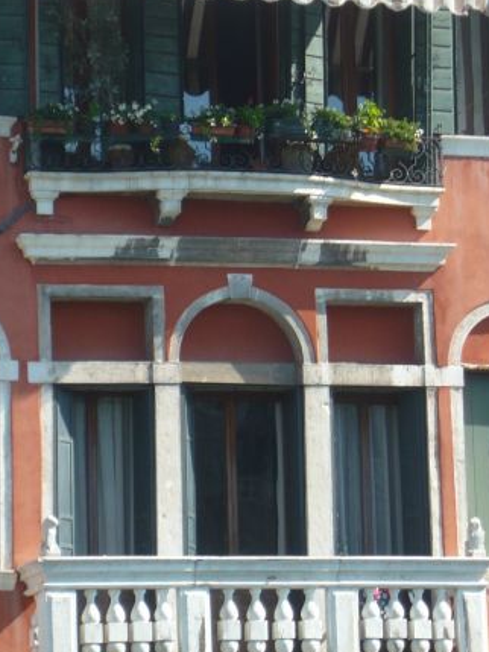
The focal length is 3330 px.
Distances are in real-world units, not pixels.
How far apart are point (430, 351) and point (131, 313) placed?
2.40 meters

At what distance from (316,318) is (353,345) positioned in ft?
1.42

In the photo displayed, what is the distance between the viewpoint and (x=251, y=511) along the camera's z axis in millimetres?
26045

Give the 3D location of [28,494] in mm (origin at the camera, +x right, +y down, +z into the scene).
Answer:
(-1635, 1273, 25218)

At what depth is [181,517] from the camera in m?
25.5

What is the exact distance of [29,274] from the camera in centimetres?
2560

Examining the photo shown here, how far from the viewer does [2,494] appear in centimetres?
2516

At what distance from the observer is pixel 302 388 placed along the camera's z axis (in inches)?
1021

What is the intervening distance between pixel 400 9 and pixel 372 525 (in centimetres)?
406

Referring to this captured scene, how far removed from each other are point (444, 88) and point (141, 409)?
11.9ft

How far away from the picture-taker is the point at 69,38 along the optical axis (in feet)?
85.7

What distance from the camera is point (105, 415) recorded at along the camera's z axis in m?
25.9

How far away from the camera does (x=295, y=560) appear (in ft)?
81.2

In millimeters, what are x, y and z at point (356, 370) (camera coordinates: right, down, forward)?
(876, 346, 26142)

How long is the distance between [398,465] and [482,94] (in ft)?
10.5

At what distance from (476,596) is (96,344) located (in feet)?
11.5

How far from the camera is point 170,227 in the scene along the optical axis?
25843mm

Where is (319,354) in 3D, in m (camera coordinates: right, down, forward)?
(0.59, 0.23, 26.02)
